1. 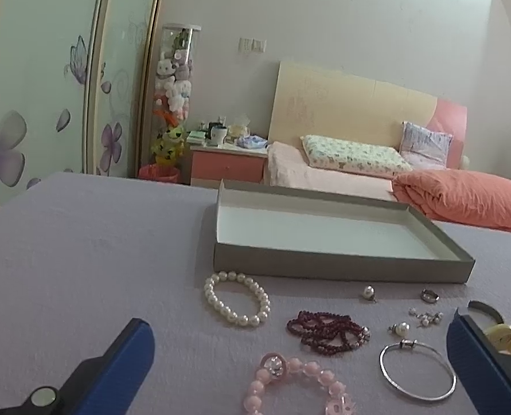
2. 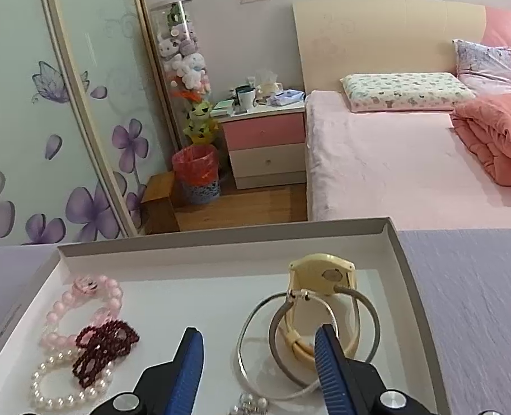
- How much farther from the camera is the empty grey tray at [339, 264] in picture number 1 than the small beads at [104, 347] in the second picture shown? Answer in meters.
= 0.14
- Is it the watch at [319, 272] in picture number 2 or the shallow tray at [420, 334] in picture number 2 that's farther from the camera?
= watch
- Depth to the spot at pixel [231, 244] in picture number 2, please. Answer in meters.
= 0.29
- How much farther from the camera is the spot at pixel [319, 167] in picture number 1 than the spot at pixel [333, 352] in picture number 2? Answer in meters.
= 1.86
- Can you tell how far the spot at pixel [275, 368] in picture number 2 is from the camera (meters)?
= 0.20
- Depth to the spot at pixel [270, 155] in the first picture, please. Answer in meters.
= 2.12
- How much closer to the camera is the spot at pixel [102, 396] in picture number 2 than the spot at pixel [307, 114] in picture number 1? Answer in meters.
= 2.09
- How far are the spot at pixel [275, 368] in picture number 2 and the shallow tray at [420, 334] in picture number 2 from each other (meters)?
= 0.09
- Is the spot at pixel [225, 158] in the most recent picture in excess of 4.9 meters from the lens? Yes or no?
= no
